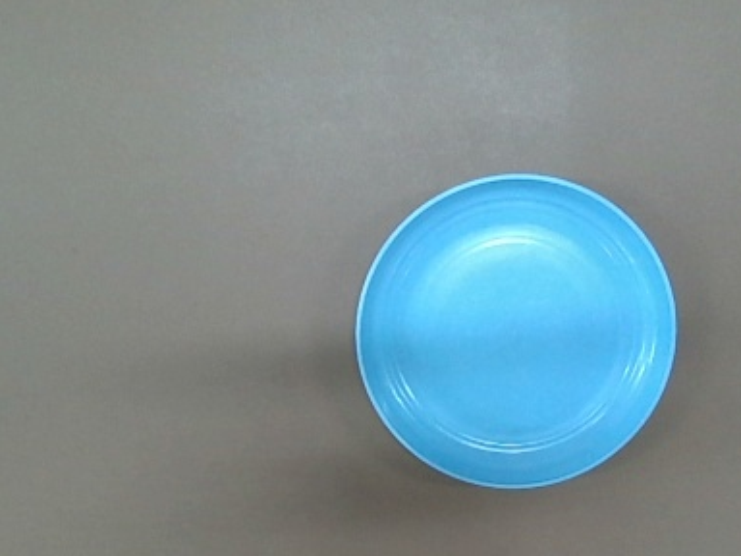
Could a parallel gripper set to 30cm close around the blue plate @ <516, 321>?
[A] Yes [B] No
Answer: [A]
